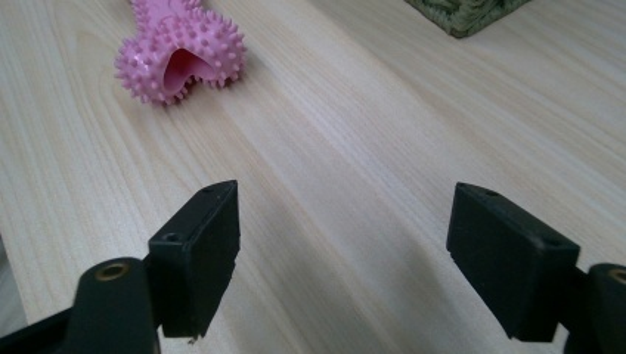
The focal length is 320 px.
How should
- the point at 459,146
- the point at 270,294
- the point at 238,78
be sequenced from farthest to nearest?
the point at 238,78 → the point at 459,146 → the point at 270,294

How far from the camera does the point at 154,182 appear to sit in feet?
0.462

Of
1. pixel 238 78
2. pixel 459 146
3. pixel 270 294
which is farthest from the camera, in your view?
pixel 238 78

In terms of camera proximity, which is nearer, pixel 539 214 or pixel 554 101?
pixel 539 214

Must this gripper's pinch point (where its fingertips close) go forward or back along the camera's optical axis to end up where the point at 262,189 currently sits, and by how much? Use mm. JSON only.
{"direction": "forward", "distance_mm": 24}

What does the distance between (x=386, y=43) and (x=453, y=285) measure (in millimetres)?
122

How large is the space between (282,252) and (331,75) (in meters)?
0.091

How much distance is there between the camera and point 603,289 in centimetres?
5.5

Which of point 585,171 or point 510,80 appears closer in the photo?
point 585,171

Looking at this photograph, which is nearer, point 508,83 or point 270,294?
point 270,294

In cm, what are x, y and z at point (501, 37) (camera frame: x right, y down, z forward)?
(9.8, -7.2, 16.5)

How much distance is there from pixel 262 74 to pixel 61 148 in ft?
0.335

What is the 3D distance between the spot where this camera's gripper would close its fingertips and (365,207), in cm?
2.2

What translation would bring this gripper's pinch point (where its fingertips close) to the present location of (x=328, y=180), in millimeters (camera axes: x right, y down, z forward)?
(-2, -5, 24)

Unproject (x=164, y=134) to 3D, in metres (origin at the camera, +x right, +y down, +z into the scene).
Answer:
(-0.070, -0.020, 0.151)

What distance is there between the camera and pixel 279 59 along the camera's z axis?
0.552 ft

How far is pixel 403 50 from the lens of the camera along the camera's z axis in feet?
0.542

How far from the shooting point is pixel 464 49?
0.163m

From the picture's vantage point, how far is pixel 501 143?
0.454 ft

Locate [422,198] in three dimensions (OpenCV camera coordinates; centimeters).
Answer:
(4.5, 0.9, 13.0)

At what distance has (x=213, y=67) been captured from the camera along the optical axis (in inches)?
5.68

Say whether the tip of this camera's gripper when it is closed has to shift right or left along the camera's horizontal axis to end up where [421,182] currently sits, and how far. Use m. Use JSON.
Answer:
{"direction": "right", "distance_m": 0.036}

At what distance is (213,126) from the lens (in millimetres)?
152

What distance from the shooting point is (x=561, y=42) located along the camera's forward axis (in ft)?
0.528

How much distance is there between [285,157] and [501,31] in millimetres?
132

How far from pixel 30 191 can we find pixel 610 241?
0.238 m

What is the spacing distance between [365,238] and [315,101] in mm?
70
